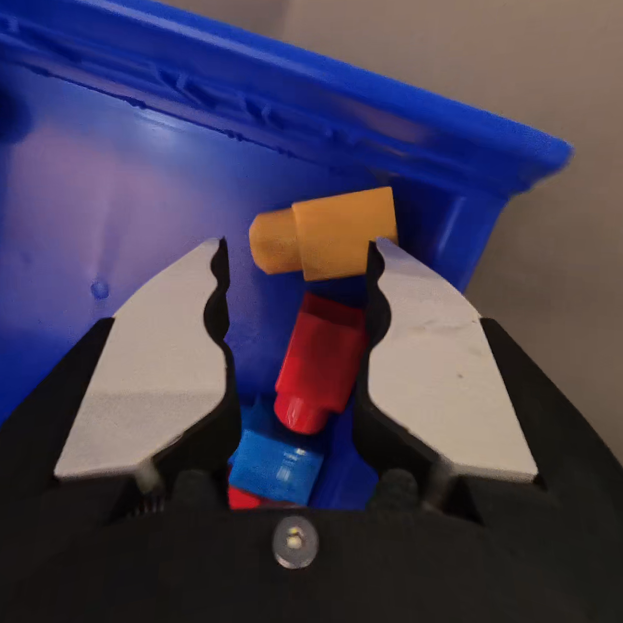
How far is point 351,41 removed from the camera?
0.495ft

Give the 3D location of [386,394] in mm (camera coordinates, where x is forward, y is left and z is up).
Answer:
(75, -14, -15)

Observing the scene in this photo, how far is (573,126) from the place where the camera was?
15.7 cm

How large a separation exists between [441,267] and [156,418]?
0.328ft

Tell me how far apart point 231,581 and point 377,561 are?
0.018 metres

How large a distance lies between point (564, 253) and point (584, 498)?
0.145m

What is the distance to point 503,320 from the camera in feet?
0.613

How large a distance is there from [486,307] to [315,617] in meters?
0.165

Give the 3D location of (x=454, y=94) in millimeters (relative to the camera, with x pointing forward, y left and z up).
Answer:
(156, -60, 92)

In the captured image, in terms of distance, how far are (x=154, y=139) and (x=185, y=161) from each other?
0.056 feet

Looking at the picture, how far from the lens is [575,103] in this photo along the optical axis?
154 millimetres

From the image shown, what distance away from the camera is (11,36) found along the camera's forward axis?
0.351 ft

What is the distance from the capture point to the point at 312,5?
14.7 centimetres

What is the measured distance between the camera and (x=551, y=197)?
16.7 cm

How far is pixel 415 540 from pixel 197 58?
0.095 m

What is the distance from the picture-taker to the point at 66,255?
18.8 centimetres

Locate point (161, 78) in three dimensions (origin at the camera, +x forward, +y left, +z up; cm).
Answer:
(9.4, 4.0, 6.2)

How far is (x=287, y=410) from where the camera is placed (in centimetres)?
17.9
